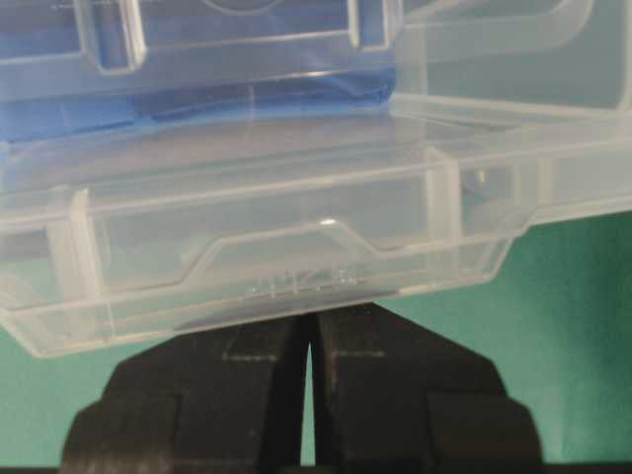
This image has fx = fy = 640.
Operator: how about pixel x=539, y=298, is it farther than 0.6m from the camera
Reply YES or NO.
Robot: NO
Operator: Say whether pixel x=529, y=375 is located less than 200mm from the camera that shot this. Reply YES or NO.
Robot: NO
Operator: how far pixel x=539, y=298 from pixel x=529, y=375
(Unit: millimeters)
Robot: 37
